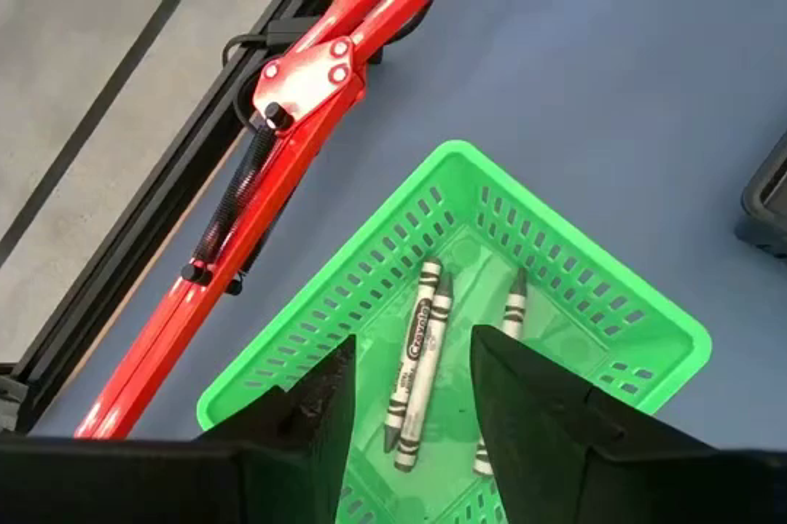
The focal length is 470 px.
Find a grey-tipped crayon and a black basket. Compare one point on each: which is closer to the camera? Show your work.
Grey-tipped crayon: pixel (430, 271), depth ≈ 22.1 cm
Black basket: pixel (780, 226), depth ≈ 14.7 cm
Depths: 14.7 < 22.1
Closer to the camera: black basket
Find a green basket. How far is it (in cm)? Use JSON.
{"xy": [605, 326], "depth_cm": 18.9}
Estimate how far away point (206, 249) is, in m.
0.21
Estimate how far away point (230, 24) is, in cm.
146.0
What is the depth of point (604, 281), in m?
0.16
